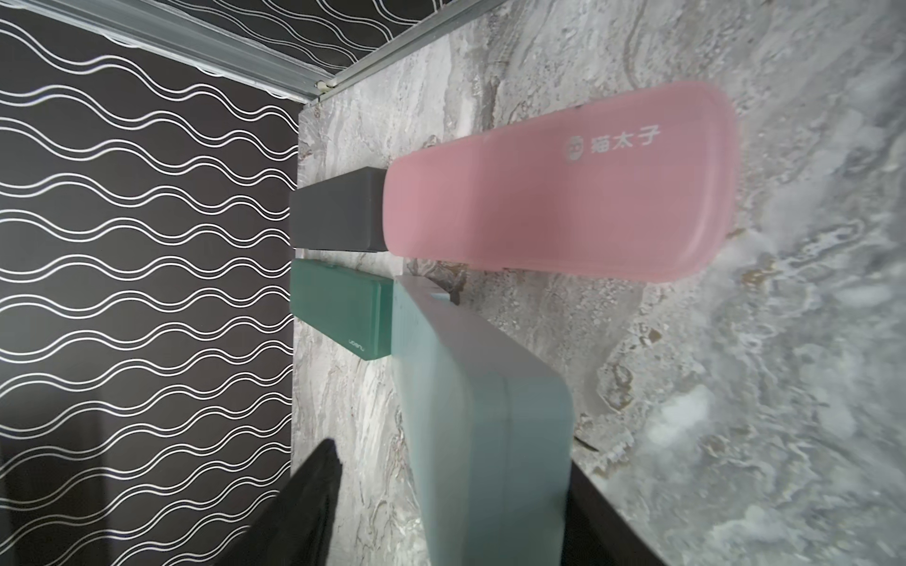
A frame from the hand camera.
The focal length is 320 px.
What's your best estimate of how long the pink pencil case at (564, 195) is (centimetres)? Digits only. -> 21.3
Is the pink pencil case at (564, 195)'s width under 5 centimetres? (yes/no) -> no
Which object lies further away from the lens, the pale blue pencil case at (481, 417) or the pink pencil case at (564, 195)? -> pink pencil case
